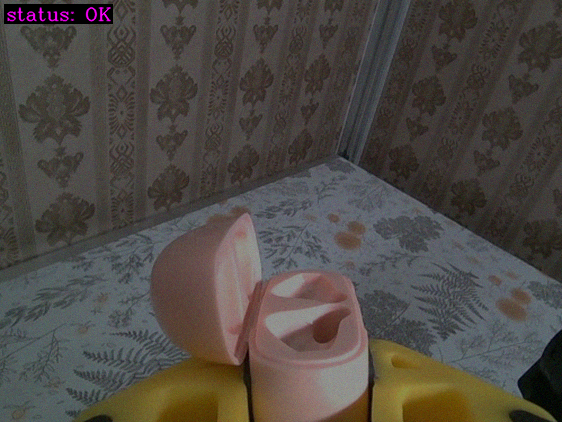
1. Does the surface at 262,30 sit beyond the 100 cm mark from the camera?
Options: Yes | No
No
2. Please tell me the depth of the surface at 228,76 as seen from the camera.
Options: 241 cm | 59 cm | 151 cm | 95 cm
59 cm
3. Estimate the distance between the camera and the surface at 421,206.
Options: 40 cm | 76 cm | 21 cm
76 cm
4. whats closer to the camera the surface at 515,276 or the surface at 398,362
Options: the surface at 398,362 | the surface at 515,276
the surface at 398,362
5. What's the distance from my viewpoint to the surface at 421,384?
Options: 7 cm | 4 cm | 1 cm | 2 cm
7 cm
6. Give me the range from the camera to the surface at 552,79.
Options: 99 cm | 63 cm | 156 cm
63 cm
